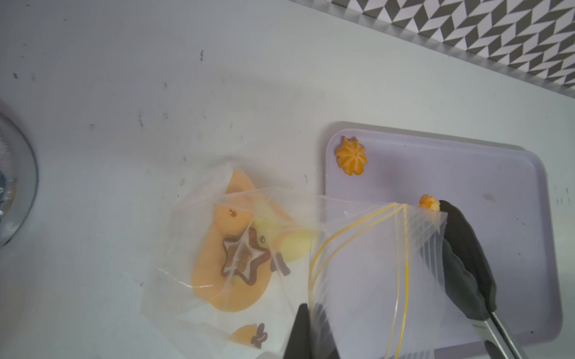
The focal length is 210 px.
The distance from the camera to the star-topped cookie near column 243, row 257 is 213 mm.
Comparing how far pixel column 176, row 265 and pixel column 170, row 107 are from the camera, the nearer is pixel column 176, row 265.
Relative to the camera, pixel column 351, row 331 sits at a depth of 231 mm.
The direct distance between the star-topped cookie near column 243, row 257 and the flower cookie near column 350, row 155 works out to 173 mm.
